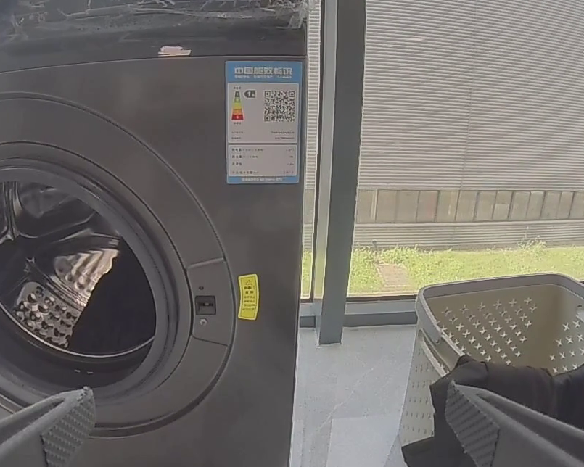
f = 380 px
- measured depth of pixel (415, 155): 99.4 cm
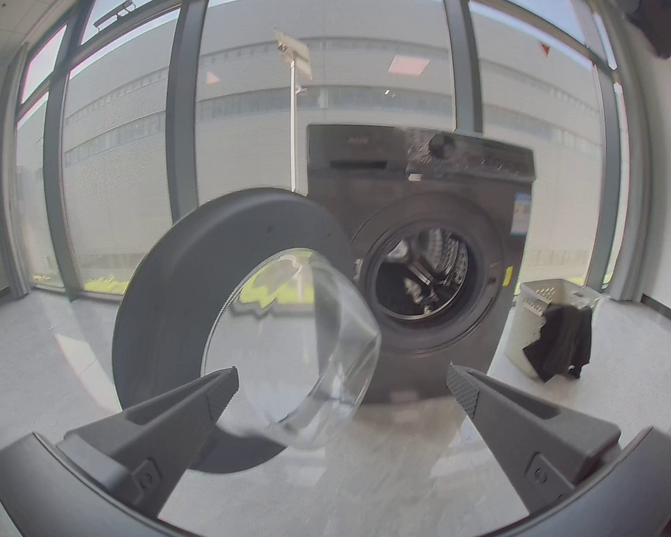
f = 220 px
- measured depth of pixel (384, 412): 68.0 cm
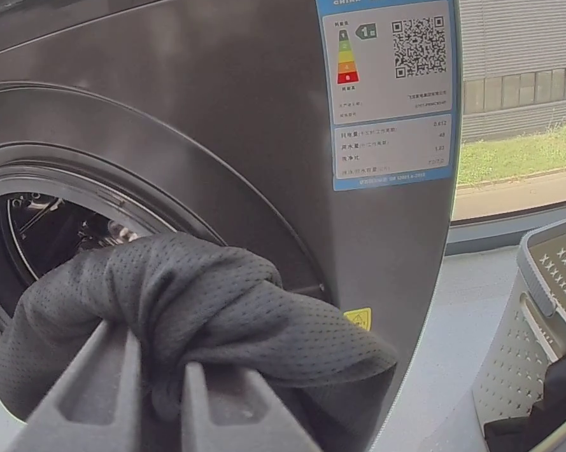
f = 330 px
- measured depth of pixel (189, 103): 16.1 cm
